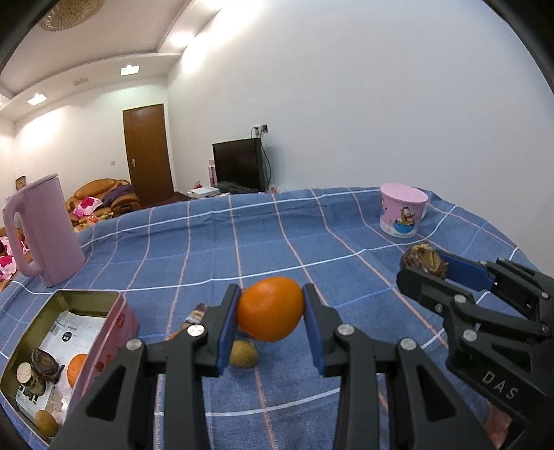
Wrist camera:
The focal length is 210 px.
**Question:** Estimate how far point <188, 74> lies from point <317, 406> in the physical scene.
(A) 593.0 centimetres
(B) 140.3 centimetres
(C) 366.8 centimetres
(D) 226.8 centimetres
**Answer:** C

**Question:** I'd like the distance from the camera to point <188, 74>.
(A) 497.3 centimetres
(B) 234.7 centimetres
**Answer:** B

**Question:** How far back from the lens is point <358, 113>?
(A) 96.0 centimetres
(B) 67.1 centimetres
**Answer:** A

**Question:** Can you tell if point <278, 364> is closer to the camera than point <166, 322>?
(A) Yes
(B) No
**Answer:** A

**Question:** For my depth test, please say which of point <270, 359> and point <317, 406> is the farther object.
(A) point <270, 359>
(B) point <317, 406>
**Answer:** A

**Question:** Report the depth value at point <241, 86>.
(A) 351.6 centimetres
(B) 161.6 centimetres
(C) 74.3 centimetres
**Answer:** B

